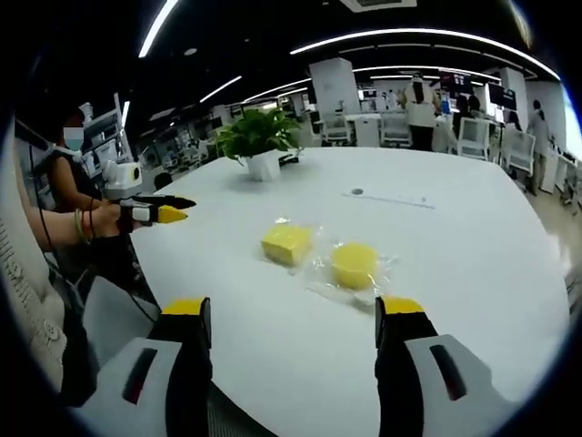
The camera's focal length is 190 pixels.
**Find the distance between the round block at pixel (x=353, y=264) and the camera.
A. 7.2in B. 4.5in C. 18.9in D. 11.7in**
D

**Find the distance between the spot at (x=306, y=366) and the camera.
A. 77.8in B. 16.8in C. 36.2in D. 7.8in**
D

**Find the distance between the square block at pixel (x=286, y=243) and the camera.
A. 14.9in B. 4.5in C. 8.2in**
A

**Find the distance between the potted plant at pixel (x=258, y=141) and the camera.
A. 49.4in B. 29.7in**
B

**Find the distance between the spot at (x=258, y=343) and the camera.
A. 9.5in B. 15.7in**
A

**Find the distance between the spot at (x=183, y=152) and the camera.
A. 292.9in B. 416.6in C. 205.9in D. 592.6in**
C

